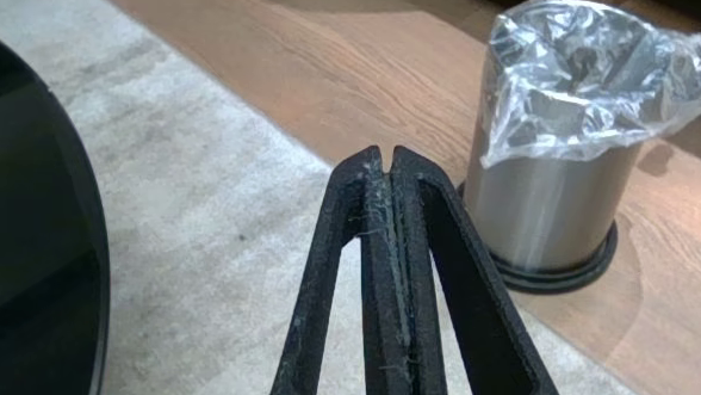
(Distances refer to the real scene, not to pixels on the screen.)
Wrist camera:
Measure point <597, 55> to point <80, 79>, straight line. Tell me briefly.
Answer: Looks like 0.86 meters.
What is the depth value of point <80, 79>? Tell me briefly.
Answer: 1.33 meters or so.
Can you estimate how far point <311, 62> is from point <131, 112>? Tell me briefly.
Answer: Somewhere around 0.33 meters.
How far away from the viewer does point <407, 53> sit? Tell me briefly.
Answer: 1.43 meters from the camera.
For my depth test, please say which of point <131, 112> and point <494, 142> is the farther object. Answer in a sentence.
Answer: Point <131, 112> sits farther back.
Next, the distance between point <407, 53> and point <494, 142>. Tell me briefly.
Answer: Approximately 0.66 meters.
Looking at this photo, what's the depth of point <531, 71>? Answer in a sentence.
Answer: It's roughly 0.86 meters from the lens.
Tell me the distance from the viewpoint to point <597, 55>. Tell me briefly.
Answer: Depth: 0.96 meters.
